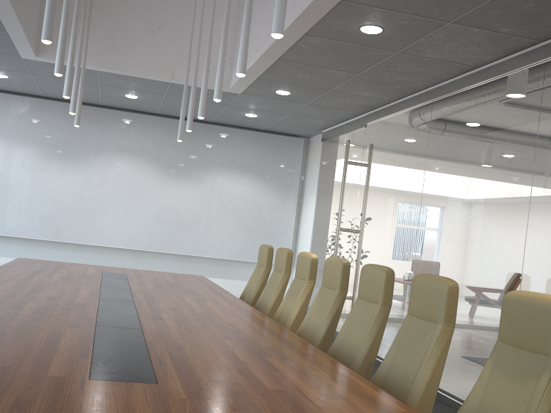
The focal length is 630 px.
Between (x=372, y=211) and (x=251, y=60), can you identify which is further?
(x=372, y=211)

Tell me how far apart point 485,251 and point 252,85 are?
12.9ft

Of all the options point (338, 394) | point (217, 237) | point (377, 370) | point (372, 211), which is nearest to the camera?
point (338, 394)

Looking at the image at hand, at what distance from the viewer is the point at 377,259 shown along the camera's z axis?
8.59m

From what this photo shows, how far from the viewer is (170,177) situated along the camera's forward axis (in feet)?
38.1

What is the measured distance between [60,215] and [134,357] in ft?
29.1

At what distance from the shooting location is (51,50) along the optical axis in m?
8.27

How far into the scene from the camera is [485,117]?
655cm

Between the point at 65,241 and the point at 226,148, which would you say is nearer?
the point at 65,241

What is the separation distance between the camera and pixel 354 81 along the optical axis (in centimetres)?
778

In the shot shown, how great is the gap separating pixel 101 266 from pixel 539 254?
4.93m

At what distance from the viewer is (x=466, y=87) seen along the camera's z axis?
693 cm

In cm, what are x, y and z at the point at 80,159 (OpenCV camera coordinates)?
(-349, -84, 1120)

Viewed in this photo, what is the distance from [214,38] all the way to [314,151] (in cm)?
379

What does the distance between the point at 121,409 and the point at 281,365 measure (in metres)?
1.17

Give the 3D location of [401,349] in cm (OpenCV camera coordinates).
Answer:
(74, 84, 373)

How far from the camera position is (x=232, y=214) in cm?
1190

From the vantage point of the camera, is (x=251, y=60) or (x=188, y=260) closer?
(x=251, y=60)

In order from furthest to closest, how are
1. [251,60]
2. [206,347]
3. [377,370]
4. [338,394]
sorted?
[251,60] → [377,370] → [206,347] → [338,394]

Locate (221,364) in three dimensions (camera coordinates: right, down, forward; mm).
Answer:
(-254, 742, 2934)

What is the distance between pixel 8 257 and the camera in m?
11.1

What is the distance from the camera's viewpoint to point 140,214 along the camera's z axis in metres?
11.5

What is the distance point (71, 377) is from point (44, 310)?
162 cm
